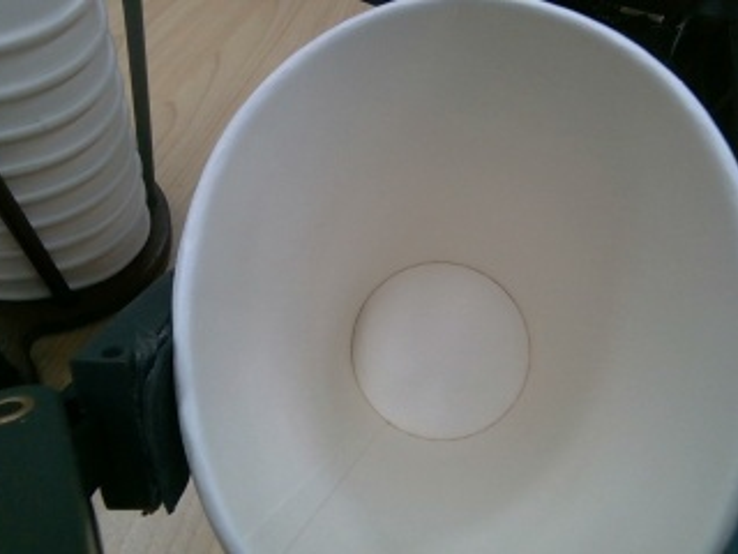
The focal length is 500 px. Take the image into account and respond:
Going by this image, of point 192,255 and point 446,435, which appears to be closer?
point 192,255

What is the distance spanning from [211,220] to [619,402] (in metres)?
0.07

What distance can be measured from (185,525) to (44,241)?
0.387ft

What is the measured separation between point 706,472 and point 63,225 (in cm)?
20.7

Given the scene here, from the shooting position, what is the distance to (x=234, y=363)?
81 mm

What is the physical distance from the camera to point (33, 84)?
149 millimetres

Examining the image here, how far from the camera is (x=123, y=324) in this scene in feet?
0.23

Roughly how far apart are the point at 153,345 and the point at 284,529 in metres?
0.03

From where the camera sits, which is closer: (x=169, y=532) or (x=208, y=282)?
(x=208, y=282)

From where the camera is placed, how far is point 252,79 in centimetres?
34.7

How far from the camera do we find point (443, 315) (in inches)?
5.34

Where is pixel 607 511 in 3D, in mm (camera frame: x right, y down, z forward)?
(37, 37, 77)

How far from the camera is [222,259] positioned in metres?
0.08

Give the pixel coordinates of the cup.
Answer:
(469, 287)

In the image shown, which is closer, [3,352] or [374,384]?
[374,384]

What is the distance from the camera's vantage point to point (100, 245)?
209 millimetres

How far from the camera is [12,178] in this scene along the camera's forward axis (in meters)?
0.16

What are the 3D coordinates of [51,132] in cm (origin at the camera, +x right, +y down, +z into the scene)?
(-10.2, -4.6, 16.3)
